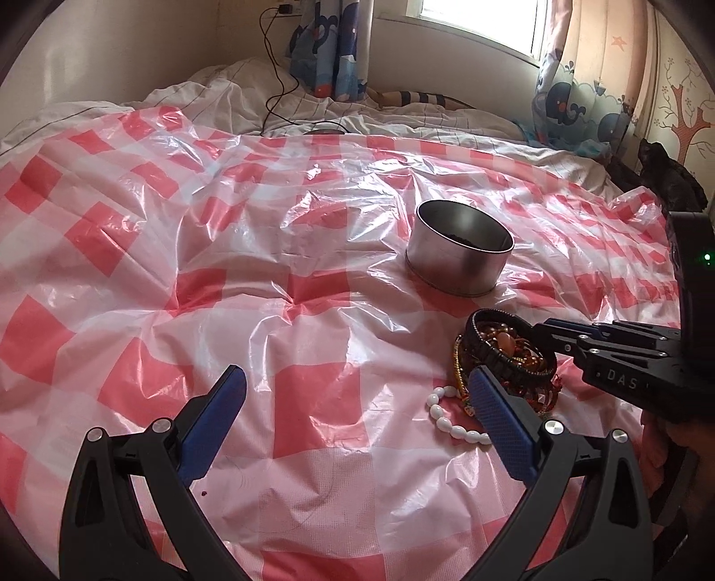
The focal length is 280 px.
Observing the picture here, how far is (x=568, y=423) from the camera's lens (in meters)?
0.14

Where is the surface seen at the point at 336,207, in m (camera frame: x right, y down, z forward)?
(-0.021, -0.091, 0.291)

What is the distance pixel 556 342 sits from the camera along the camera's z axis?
15.4 cm

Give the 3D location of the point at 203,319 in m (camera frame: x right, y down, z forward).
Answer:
(-0.113, 0.021, 0.183)

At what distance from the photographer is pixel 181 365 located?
0.15 metres

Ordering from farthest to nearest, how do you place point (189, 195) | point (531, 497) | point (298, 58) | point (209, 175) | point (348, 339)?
point (298, 58) → point (209, 175) → point (189, 195) → point (348, 339) → point (531, 497)

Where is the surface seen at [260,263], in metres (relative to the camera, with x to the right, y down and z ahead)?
(-0.084, -0.024, 0.233)

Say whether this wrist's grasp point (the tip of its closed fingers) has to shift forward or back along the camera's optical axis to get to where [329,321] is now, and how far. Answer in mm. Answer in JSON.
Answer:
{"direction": "forward", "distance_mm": 65}

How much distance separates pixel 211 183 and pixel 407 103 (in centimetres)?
84.2

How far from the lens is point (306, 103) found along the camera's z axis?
0.66 metres

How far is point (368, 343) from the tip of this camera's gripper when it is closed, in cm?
5.4

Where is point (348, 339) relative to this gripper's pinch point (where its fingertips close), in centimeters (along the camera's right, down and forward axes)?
(-0.4, -0.3, 4.9)

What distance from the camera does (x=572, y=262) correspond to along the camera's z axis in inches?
10.80

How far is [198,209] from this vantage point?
264 mm

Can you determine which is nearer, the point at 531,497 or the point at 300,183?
the point at 531,497

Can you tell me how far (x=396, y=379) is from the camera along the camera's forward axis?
167 millimetres

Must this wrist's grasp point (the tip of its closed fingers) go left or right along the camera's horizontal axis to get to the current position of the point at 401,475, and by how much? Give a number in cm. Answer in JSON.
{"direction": "right", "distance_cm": 2.3}

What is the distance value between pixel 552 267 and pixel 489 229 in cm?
9.9

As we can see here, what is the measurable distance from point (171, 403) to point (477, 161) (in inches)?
25.19

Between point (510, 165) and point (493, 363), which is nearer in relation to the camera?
point (493, 363)

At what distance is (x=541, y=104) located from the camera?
692 mm

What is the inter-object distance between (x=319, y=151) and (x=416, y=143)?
21.1 centimetres

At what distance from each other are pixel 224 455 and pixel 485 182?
548 millimetres

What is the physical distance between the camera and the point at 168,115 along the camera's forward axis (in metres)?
0.32

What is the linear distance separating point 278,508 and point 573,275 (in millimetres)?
363

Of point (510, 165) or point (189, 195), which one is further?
point (510, 165)

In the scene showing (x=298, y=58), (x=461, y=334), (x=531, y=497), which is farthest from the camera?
(x=298, y=58)
